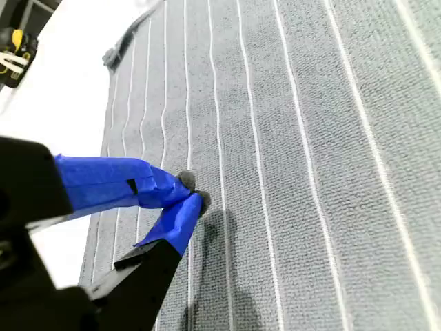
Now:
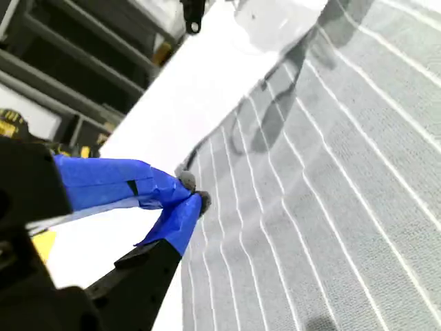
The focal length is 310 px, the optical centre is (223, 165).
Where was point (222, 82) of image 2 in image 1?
out of view
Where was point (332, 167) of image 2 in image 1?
[283, 58]
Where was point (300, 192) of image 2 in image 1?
[236, 93]
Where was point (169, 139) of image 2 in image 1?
[106, 20]
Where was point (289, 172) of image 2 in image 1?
[228, 65]
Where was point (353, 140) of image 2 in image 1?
[320, 16]
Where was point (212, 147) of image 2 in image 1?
[149, 31]
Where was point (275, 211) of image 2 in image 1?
[202, 117]
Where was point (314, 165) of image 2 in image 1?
[261, 55]
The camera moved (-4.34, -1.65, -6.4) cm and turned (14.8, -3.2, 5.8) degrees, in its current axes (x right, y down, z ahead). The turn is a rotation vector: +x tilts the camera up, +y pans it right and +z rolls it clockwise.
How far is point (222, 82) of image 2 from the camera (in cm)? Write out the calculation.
In image 1: out of view, so can't triangulate
Estimated depth ~ 40.1 cm
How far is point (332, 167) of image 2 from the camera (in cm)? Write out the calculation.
In image 1: (283, 58)
Lens distortion: small
Corrected for the turn = (283, 58) rotated by (-14.8, 3.2, -5.8) degrees = (291, 135)
Shift in x = 291 - 332 = -41 px
Pixels from centre = 291 - 223 = 68 px
Depth = (focal length * move right - pixels from centre * move ahead) / shift = (310 * (-4.34) - 68 * (-6.4)) / (-41) = (-1345.4 - (-435.2)) / (-41) = -910.2 / (-41) = 22.2 cm
